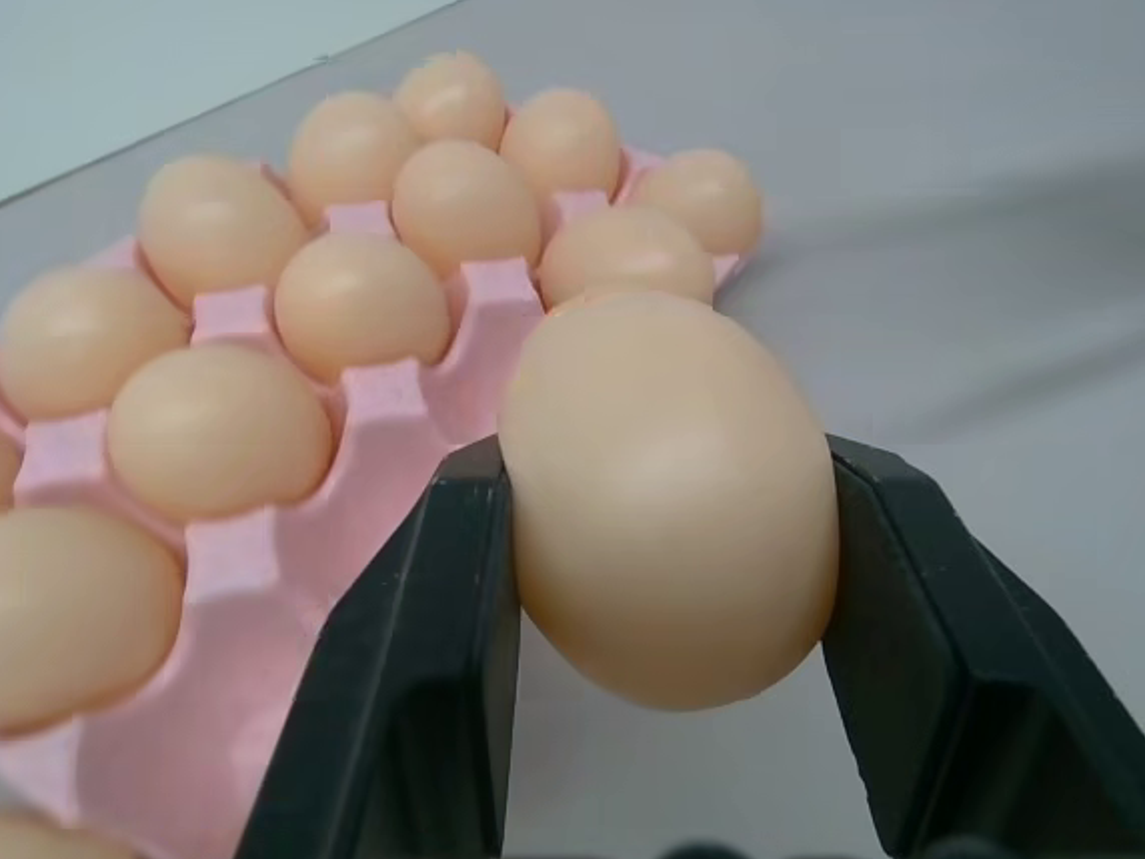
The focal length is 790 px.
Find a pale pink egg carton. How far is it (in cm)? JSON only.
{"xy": [159, 771], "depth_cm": 13.1}
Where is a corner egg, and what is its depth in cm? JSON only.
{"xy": [217, 231], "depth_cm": 19.3}
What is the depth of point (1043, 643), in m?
0.065
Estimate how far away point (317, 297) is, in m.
0.178
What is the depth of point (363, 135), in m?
0.227
